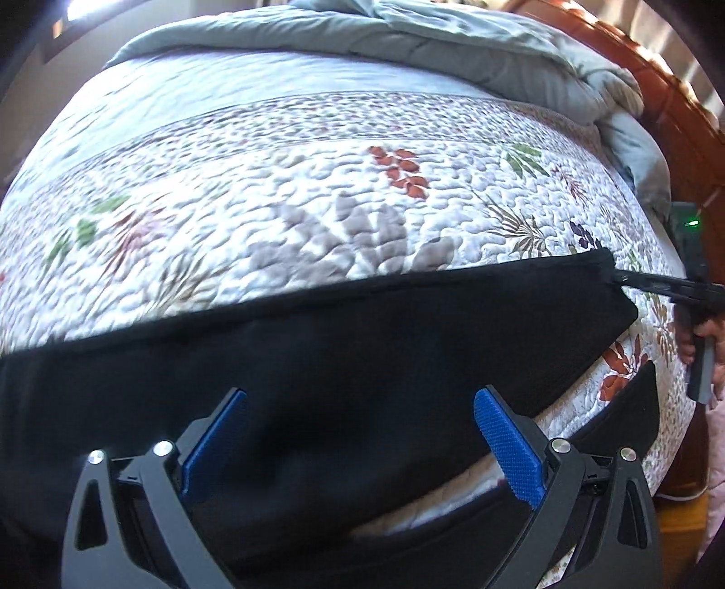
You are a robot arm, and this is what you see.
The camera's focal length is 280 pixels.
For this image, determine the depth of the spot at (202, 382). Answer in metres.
It's 0.152 metres away.

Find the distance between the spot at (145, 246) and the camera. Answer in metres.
It's about 0.189 metres away.

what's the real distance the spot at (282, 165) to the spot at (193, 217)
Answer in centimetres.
Best guess: 10.5 centimetres.

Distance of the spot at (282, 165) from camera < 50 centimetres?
yes

